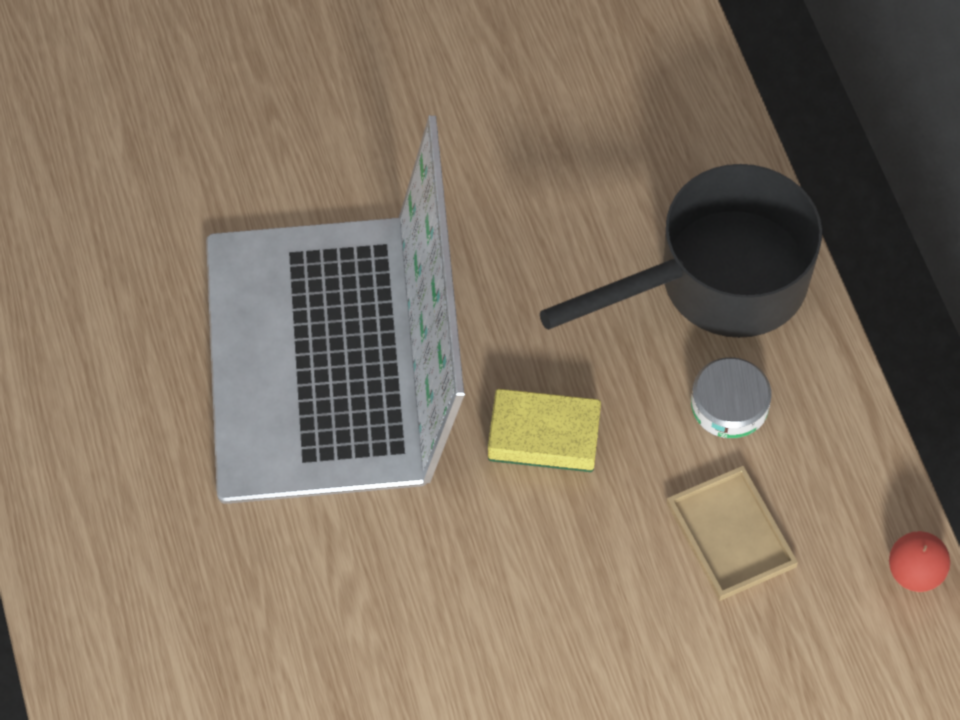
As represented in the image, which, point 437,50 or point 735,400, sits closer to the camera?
point 735,400

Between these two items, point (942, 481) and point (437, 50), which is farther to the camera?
point (942, 481)

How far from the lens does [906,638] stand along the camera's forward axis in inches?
91.35

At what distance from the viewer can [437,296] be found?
7.610 ft

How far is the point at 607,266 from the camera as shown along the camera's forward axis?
253.1 centimetres

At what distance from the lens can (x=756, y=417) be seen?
2403mm

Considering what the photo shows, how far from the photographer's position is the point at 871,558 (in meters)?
2.362

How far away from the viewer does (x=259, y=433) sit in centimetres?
242.5

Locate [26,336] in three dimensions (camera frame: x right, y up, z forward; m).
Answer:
(-0.505, 0.026, 2.497)

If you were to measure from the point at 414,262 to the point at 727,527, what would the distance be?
444 mm

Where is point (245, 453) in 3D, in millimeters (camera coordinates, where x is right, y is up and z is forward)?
(-252, -101, 2414)

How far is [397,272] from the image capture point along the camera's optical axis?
8.256 feet

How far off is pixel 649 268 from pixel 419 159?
0.275m

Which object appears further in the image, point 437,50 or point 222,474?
point 437,50

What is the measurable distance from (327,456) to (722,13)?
2.448 feet

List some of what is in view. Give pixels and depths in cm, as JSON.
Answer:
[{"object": "laptop", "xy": [335, 349], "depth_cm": 247.1}, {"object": "sponge", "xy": [544, 430], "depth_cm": 240.2}]

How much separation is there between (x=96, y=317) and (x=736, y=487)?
28.91 inches

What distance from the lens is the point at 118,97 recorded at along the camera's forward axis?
2.645 m
